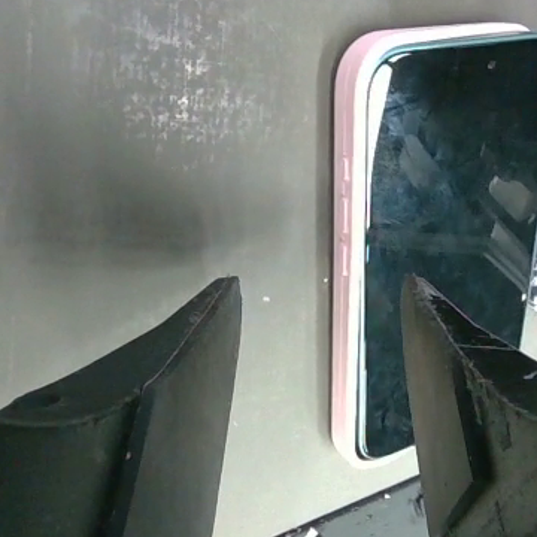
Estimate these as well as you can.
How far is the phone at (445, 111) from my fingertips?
Close to 64 mm.
